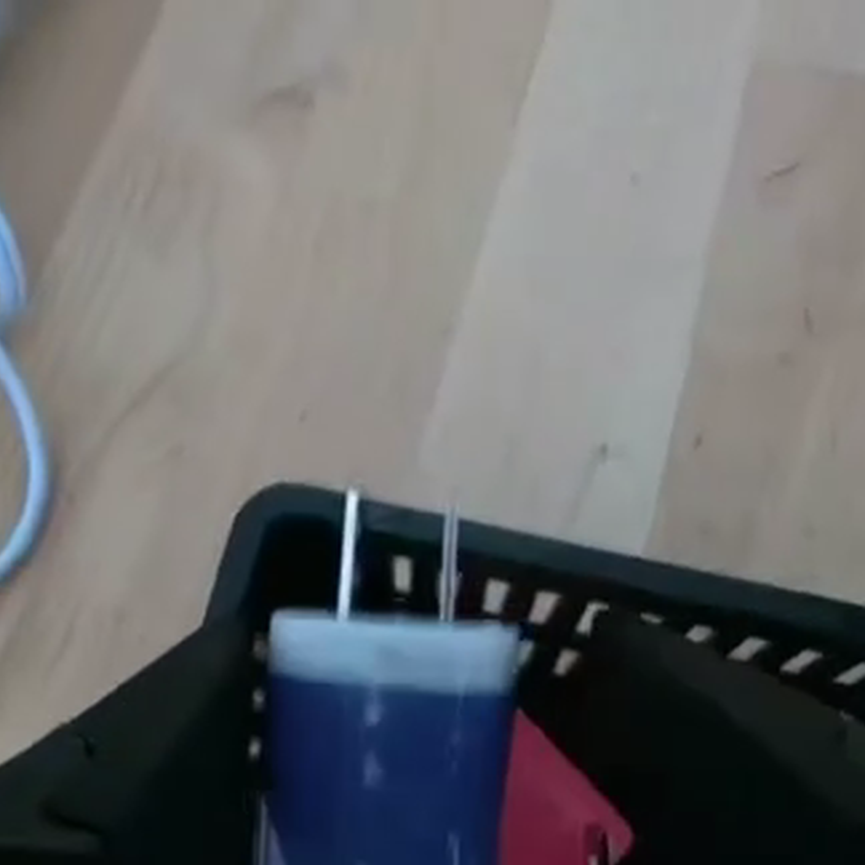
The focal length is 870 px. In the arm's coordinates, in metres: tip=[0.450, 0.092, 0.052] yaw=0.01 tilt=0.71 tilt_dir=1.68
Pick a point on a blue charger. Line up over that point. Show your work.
Blue charger: at (385, 775)
Going straight down, the gripper lands at: (418, 640)
Error right in the picture ≈ -0.003 m
Error up in the picture ≈ -0.017 m
Picture right, in the arm's axes = (cos(yaw), sin(yaw)) = (cos(0.01), sin(0.01)) = (1.000, 0.010)
Picture up, in the arm's axes = (-sin(yaw), cos(yaw)) = (-0.010, 1.000)
Move = error right × picture right + error up × picture up = -0.003 × (1.000, 0.010) + (-0.017) × (-0.010, 1.000) = (-0.003, -0.017) m
Target = tip + move = (0.450, 0.092) + (-0.003, -0.017) = (0.447, 0.075) m
Length of the move = √((-0.003)² + (-0.017)²) = 0.017 m
Lined up before moving (within 0.02 m)? 0.017 < 0.02, so yes
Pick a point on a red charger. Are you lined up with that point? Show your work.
Red charger: at (561, 799)
Going straight down, the gripper lands at: (418, 640)
Error right in the picture ≈ 0.020 m
Error up in the picture ≈ -0.019 m
Picture right, in the arm's axes = (cos(yaw), sin(yaw)) = (cos(0.01), sin(0.01)) = (1.000, 0.010)
Picture up, in the arm's axes = (-sin(yaw), cos(yaw)) = (-0.010, 1.000)
Move = error right × picture right + error up × picture up = 0.020 × (1.000, 0.010) + (-0.019) × (-0.010, 1.000) = (0.020, -0.019) m
Target = tip + move = (0.450, 0.092) + (0.020, -0.019) = (0.470, 0.073) m
Length of the move = √(0.020² + (-0.019)²) = 0.028 m
Lined up (within 0.02 m)? 0.028 ≥ 0.02, so no
